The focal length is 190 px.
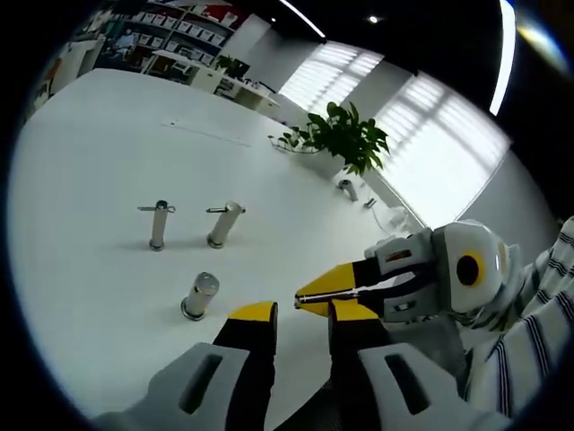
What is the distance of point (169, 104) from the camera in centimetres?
41.7

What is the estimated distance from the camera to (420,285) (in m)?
0.136

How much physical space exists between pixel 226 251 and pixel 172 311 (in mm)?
113

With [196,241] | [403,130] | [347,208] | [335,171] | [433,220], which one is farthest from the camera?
[403,130]

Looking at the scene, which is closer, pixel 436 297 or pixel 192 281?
pixel 436 297

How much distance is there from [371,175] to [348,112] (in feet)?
5.714

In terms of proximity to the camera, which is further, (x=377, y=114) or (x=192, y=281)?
(x=377, y=114)

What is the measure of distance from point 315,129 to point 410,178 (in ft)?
5.985

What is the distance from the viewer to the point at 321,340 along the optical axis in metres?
0.223

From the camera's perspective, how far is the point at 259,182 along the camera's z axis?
16.92 inches

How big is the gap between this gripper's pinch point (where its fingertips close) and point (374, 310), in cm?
6.1

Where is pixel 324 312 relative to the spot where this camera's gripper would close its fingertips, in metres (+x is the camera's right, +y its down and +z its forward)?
(0.016, 0.013, 0.019)

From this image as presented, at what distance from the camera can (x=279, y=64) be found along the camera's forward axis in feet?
11.970

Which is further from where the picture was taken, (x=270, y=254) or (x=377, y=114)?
(x=377, y=114)

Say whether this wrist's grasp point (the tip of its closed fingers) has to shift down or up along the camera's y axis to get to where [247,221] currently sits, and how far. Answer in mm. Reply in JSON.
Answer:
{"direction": "up", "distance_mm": 55}

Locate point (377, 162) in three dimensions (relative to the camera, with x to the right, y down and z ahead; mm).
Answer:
(336, -246, 746)

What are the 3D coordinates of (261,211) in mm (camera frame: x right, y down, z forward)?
(-71, -15, 354)

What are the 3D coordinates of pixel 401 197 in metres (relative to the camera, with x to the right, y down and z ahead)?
(1.264, -0.273, 2.103)

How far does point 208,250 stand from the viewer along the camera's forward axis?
22.0cm

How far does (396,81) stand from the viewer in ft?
6.547

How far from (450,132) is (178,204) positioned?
2.754m

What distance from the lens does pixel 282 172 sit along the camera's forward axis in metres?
0.563

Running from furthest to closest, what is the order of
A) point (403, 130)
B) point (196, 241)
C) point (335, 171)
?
point (403, 130) > point (335, 171) > point (196, 241)

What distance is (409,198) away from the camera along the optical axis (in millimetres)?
2058

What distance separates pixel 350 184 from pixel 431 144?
1.884 meters

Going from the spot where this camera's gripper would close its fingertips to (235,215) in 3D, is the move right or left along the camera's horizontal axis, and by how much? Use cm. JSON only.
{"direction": "left", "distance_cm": 7.7}

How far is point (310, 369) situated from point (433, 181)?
95.23 inches
